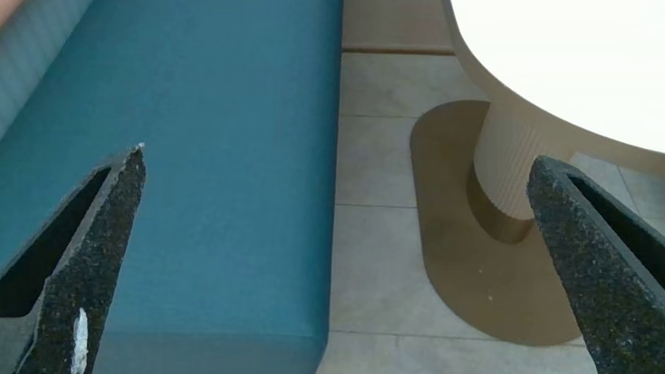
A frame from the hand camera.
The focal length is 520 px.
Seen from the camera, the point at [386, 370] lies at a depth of 97.9 centimeters.
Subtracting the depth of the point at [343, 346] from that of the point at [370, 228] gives 18.2 centimeters.
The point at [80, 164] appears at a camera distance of 67.3 centimeters.
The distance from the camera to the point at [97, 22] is 90.7 centimeters.
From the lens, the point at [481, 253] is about 114.5 centimeters away.
